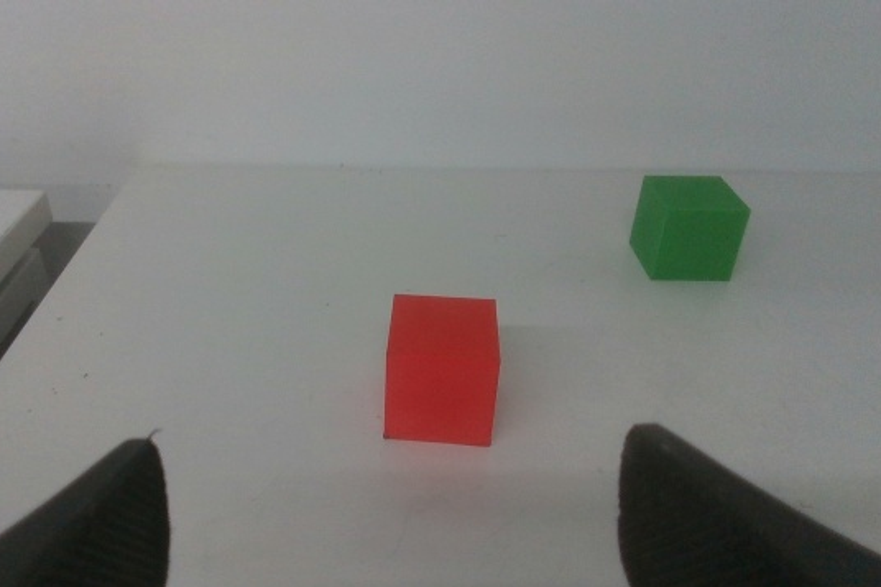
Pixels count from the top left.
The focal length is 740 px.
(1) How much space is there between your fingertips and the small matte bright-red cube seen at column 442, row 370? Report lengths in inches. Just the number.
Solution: 8
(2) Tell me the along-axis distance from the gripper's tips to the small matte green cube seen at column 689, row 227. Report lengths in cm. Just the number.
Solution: 35
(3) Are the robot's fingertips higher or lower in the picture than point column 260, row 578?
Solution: higher
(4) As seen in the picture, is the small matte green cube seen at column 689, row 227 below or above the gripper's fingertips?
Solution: above
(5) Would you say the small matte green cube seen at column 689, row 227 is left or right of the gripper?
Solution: right
